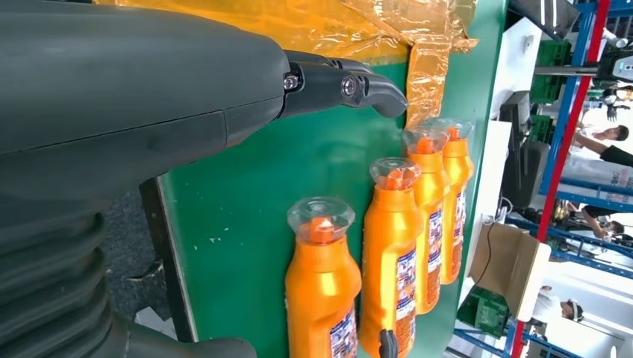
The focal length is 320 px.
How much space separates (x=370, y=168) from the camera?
395 mm

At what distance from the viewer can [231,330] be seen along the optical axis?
275mm

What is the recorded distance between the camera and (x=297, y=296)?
29.6 cm
